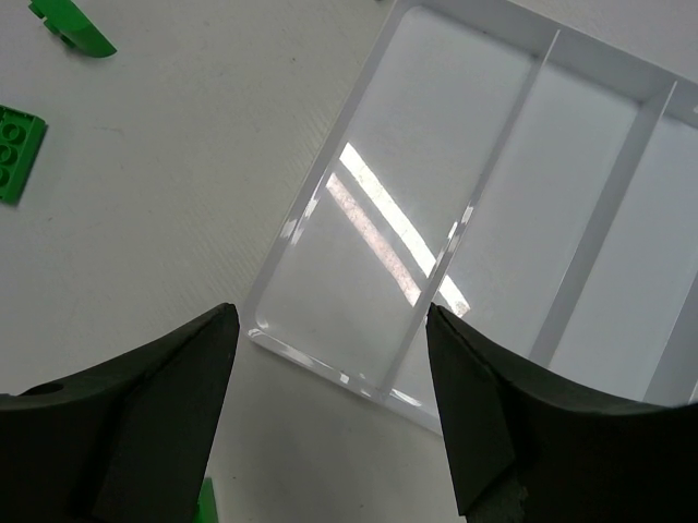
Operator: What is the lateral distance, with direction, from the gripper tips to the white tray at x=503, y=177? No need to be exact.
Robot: right by 11 cm
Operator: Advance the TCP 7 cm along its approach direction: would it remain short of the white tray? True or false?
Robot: true
